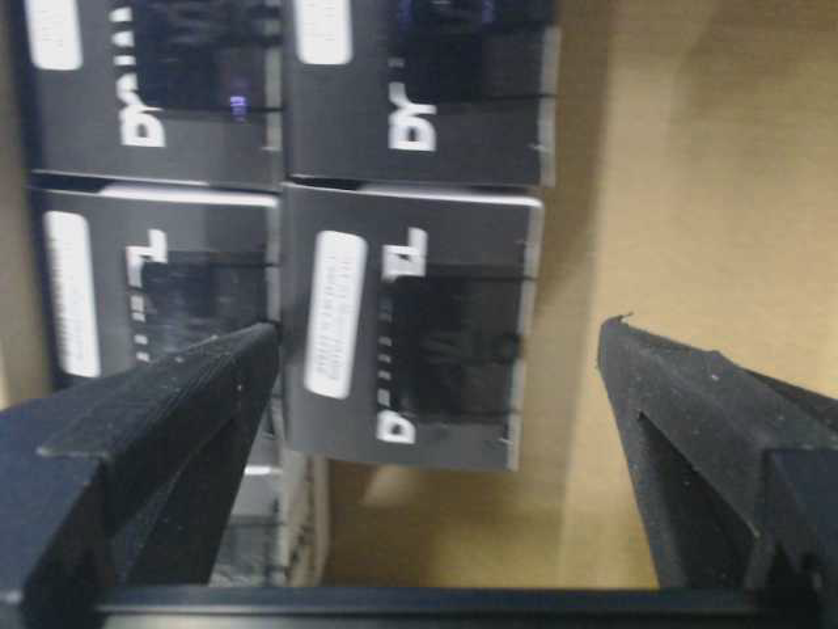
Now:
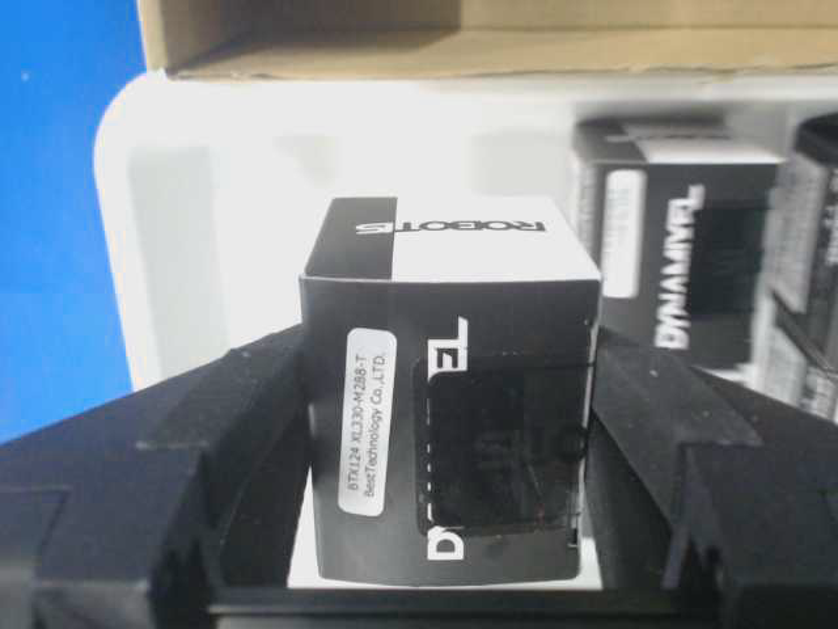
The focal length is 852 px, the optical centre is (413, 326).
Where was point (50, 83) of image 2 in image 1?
out of view
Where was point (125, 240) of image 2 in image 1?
out of view
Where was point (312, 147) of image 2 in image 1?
out of view
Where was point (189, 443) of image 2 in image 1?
on the gripper
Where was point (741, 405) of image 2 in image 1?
on the gripper
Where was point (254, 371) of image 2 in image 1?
on the gripper
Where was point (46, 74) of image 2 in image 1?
out of view
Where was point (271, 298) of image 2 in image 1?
out of view
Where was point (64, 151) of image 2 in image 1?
out of view
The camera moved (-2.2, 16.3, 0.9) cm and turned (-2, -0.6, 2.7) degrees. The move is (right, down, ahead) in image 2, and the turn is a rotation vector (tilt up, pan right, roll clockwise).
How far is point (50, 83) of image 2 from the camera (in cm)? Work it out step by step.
In image 1: out of view, so can't triangulate
Depth ≈ 27.3 cm
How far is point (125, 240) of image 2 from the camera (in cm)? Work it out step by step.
In image 1: out of view, so can't triangulate
Depth ≈ 25.5 cm
